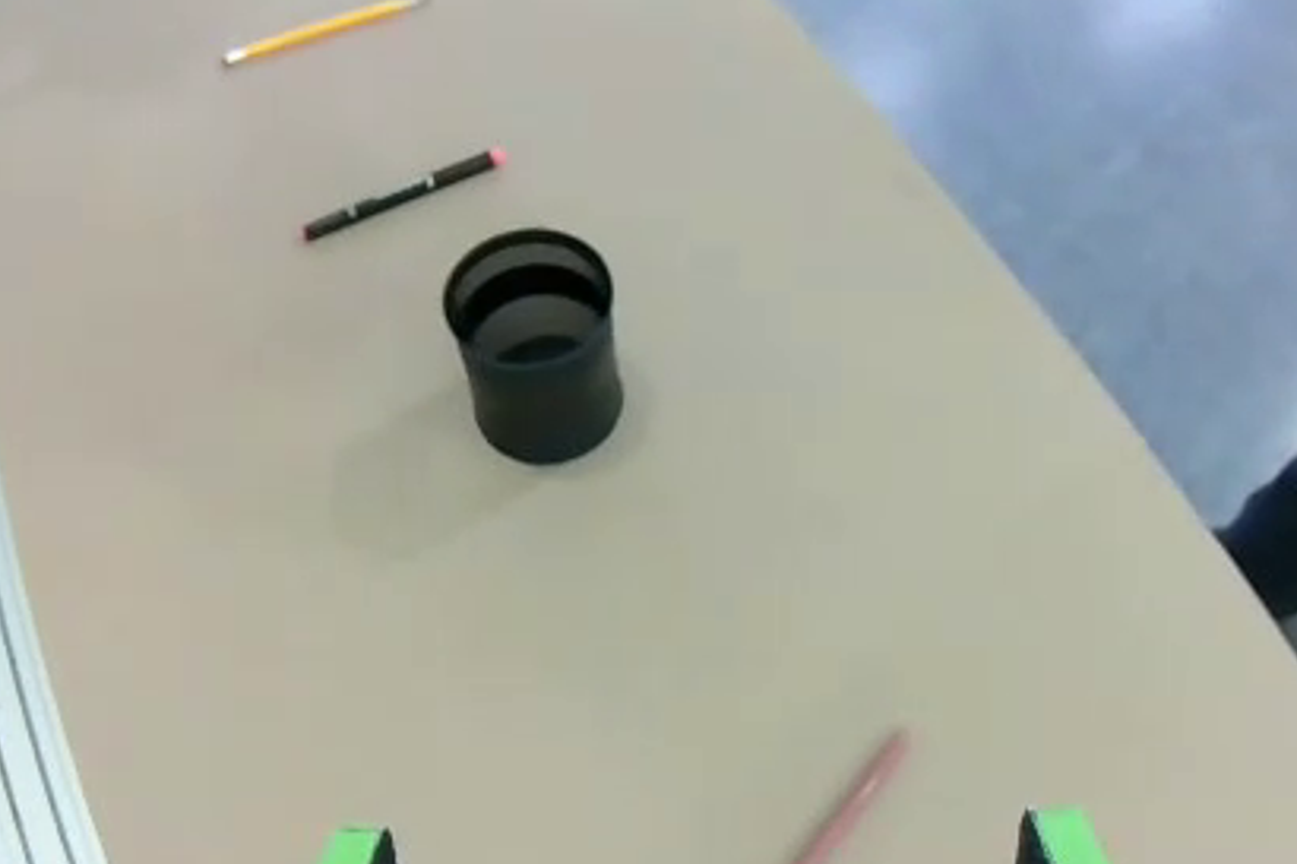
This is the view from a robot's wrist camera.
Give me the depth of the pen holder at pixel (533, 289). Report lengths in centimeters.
58.2 centimeters
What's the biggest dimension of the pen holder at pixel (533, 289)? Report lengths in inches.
4.8 inches
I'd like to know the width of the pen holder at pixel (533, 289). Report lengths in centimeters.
7.2 centimeters
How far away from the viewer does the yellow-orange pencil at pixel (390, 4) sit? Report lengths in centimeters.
76.4 centimeters
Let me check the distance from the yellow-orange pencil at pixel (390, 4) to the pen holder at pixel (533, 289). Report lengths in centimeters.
34.6 centimeters
